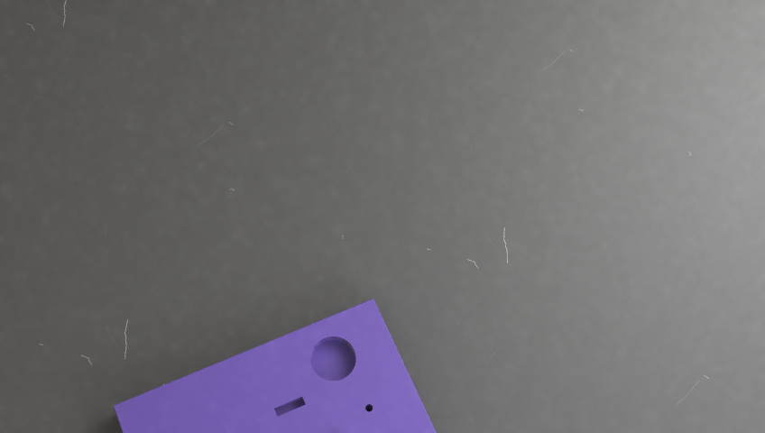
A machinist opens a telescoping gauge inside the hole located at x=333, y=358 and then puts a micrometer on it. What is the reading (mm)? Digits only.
34
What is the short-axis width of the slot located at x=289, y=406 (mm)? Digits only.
6
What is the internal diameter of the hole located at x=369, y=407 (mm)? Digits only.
5
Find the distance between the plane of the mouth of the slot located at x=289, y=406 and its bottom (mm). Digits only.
6
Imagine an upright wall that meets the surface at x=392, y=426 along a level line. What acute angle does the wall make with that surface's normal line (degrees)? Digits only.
0
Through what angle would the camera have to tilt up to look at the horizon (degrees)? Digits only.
66
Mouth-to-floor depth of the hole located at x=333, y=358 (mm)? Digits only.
10
